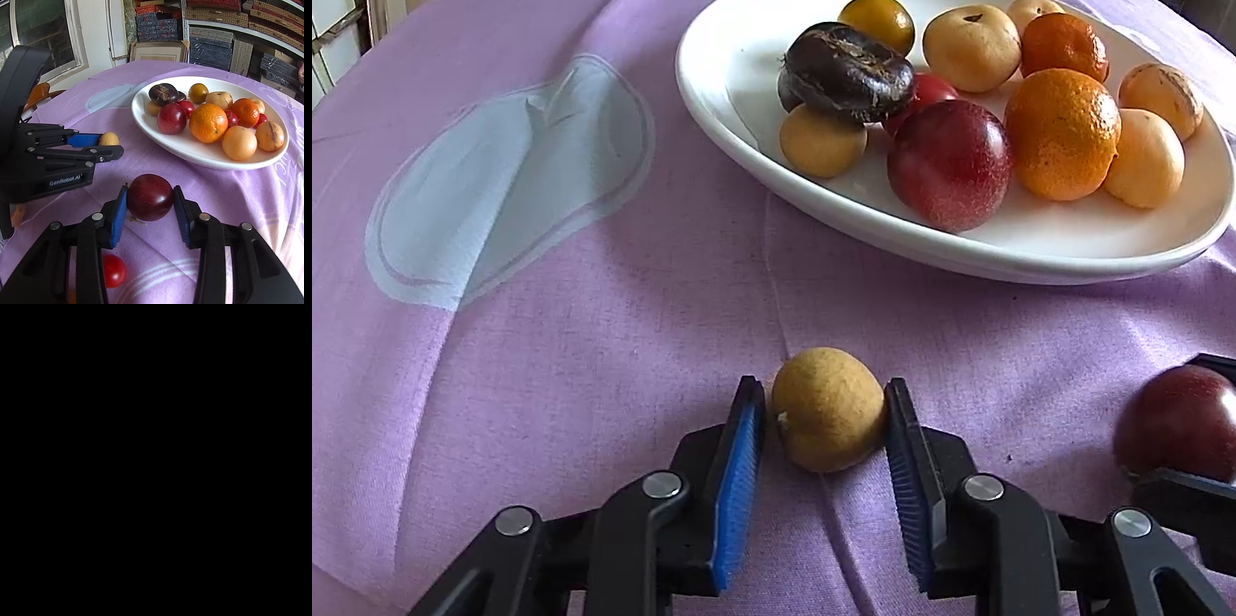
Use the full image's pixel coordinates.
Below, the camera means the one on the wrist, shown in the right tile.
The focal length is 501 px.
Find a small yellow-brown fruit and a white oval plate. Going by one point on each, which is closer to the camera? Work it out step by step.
Small yellow-brown fruit: at (828, 421), depth ≈ 10.6 cm
White oval plate: at (693, 72), depth ≈ 17.4 cm
Depths: 10.6 < 17.4
Closer: small yellow-brown fruit
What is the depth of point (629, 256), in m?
0.16
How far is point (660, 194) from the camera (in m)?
0.18
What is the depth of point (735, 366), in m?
0.14
